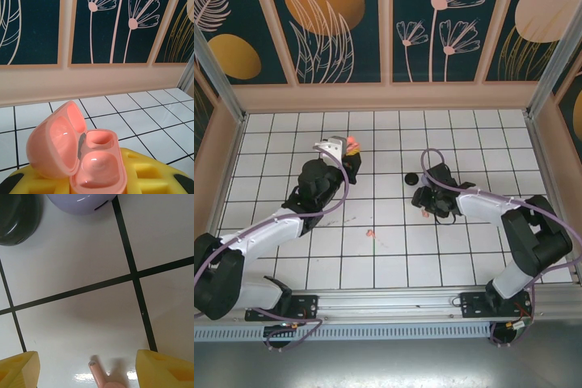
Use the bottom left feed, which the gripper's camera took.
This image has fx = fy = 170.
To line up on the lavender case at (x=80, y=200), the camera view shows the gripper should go up.
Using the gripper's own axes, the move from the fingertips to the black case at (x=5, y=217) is 2in left, 3in up and 2in forward.
